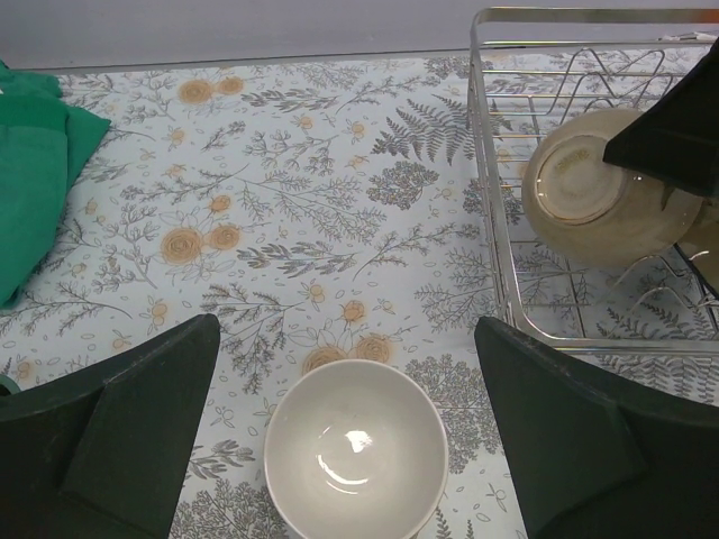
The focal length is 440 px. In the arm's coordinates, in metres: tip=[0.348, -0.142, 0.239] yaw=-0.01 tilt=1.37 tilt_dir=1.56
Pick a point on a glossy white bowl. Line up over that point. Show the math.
Glossy white bowl: pixel (357, 451)
Spot straight below the gripper: (341, 428)
Offset right in the picture ≈ 0.013 m
Offset up in the picture ≈ -0.017 m
Picture right, in the arm's axes = (cos(yaw), sin(yaw)) = (cos(-0.01), sin(-0.01)) = (1.000, -0.010)
Picture up, in the arm's axes = (-sin(yaw), cos(yaw)) = (0.010, 1.000)
Move = offset right × picture right + offset up × picture up = 0.013 × (1.000, -0.010) + (-0.017) × (0.010, 1.000) = (0.013, -0.017) m
Target = tip + move = (0.348, -0.142) + (0.013, -0.017) = (0.361, -0.159) m
Length of the move = √(0.013² + (-0.017)²) = 0.021 m
Lined up before the move (within 0.02 m)? 0.021 ≥ 0.02, so no
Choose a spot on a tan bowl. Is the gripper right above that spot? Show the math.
Tan bowl: pixel (604, 216)
Spot straight below the gripper: (341, 428)
Offset right in the picture ≈ 0.165 m
Offset up in the picture ≈ 0.111 m
Picture right, in the arm's axes = (cos(yaw), sin(yaw)) = (cos(-0.01), sin(-0.01)) = (1.000, -0.010)
Picture up, in the arm's axes = (-sin(yaw), cos(yaw)) = (0.010, 1.000)
Move = offset right × picture right + offset up × picture up = 0.165 × (1.000, -0.010) + 0.111 × (0.010, 1.000) = (0.166, 0.109) m
Target = tip + move = (0.348, -0.142) + (0.166, 0.109) = (0.514, -0.033) m
Length of the move = √(0.166² + 0.109²) = 0.199 m
Lined up (within 0.02 m)? 0.199 ≥ 0.02, so no
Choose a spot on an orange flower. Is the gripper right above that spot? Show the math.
Orange flower: pixel (181, 246)
Spot straight below the gripper: (341, 428)
Offset right in the picture ≈ -0.154 m
Offset up in the picture ≈ 0.161 m
Picture right, in the arm's axes = (cos(yaw), sin(yaw)) = (cos(-0.01), sin(-0.01)) = (1.000, -0.010)
Picture up, in the arm's axes = (-sin(yaw), cos(yaw)) = (0.010, 1.000)
Move = offset right × picture right + offset up × picture up = -0.154 × (1.000, -0.010) + 0.161 × (0.010, 1.000) = (-0.152, 0.163) m
Target = tip + move = (0.348, -0.142) + (-0.152, 0.163) = (0.196, 0.021) m
Length of the move = √((-0.152)² + 0.163²) = 0.223 m
Lined up (within 0.02 m)? 0.223 ≥ 0.02, so no
